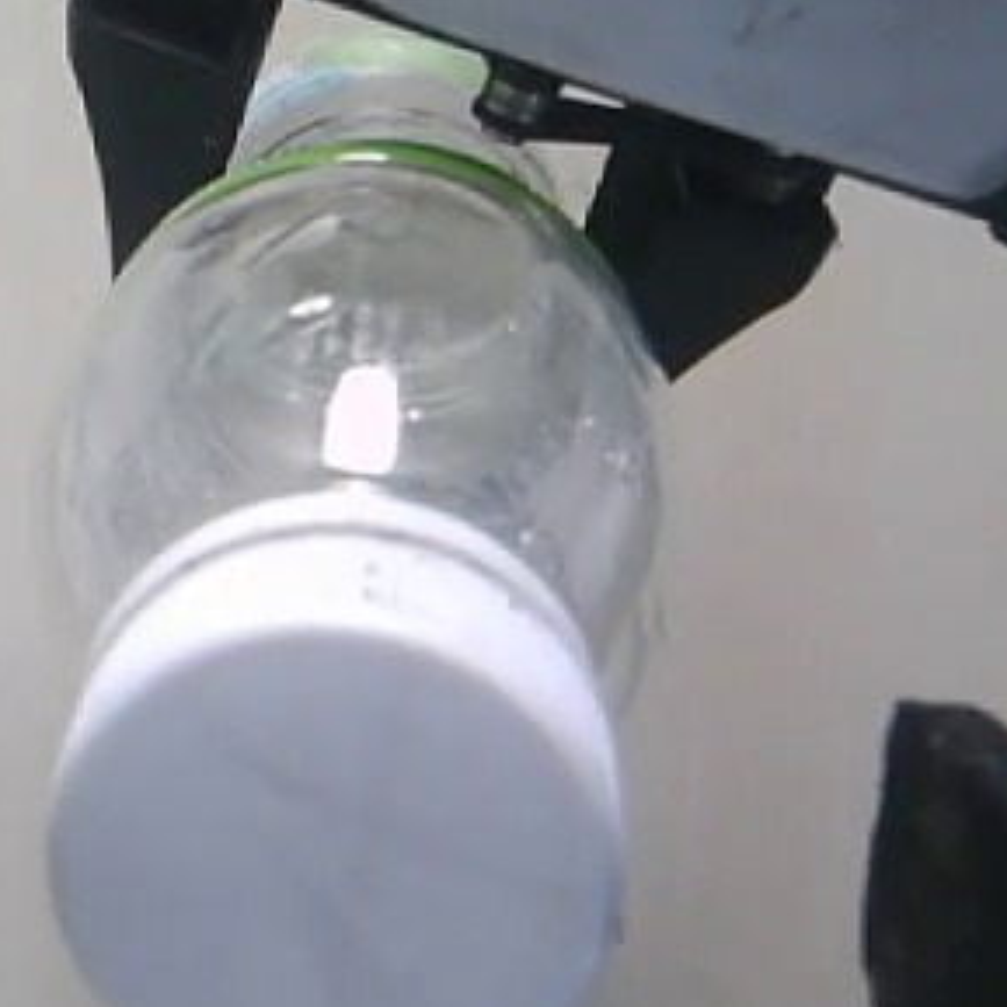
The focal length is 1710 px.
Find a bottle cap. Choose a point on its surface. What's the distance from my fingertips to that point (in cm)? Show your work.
Where the fingertips would meet: at (387, 822), depth ≈ 12.0 cm
Bottle cap: at (343, 810), depth ≈ 12.2 cm
Forward = object depth - fingertip depth = 12.2 - 12.0 = 0.2 cm
Right of the fingertips ≈ -0.3 cm
Down from the fingertips ≈ 0.0 cm
Distance = sqrt(forward^2 + right^2 + down^2) = sqrt(0.2^2 + (-0.3)^2 + 0.0^2) = 0.4 cm
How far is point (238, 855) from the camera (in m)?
0.123
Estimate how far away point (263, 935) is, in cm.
12.5
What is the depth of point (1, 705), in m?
0.354
